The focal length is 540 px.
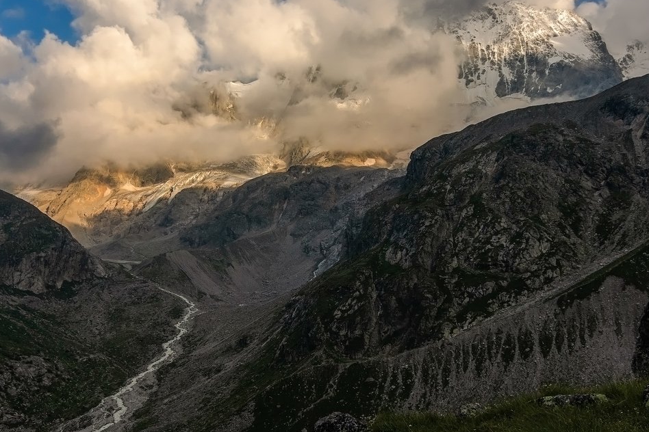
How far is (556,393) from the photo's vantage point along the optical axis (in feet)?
56.5

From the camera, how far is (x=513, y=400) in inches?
695

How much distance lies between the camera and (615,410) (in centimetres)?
1336

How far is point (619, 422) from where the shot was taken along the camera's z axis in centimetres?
1167

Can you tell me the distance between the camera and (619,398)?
14689 mm

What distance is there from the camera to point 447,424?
1565cm

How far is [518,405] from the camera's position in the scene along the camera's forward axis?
1645 cm
